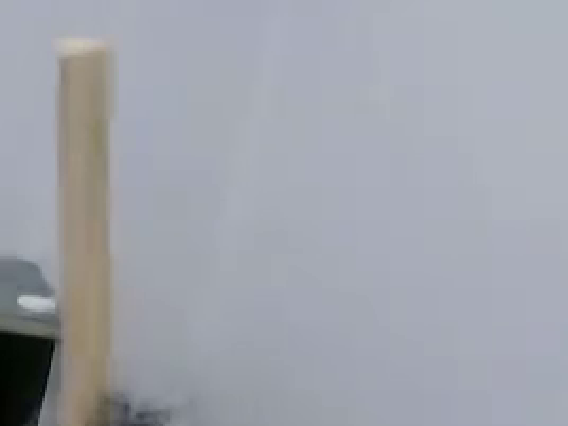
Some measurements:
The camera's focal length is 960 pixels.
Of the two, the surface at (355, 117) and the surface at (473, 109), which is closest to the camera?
surface at (473, 109)
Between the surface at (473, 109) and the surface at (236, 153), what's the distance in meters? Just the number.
0.67
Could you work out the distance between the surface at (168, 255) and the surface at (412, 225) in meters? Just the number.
0.70
